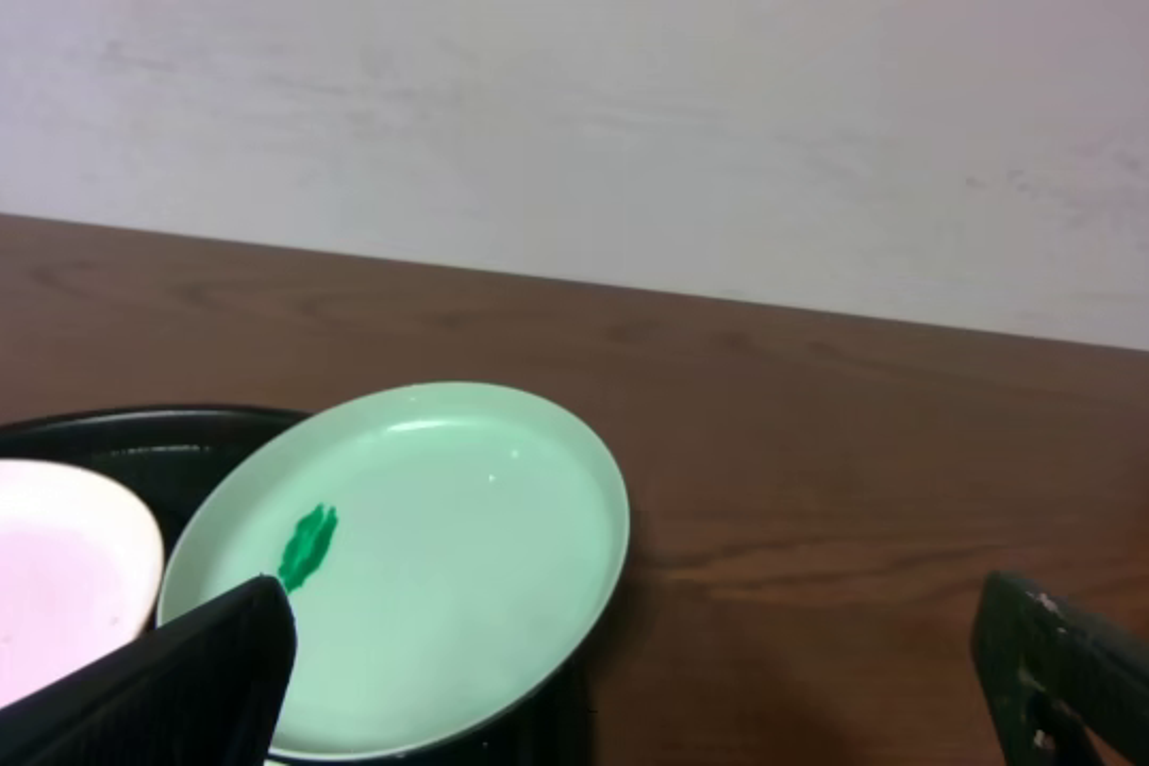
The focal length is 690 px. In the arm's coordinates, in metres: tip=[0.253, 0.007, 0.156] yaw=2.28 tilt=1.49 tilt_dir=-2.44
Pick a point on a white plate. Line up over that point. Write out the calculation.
White plate: pixel (30, 575)
Where the gripper would land: below the image
Gap right in the image ≈ -0.227 m
Gap up in the image ≈ 0.134 m
Image right, in the arm's axes = (cos(yaw), sin(yaw)) = (cos(2.28), sin(2.28)) = (-0.651, 0.759)
Image up, in the arm's axes = (-sin(yaw), cos(yaw)) = (-0.759, -0.651)
Move = gap right × image right + gap up × image up = -0.227 × (-0.651, 0.759) + 0.134 × (-0.759, -0.651) = (0.046, -0.260) m
Target = tip + move = (0.253, 0.007) + (0.046, -0.260) = (0.299, -0.253) m
Length of the move = √(0.046² + (-0.260)²) = 0.264 m
Lined up to begin with (within 0.02 m)? 0.264 ≥ 0.02, so no
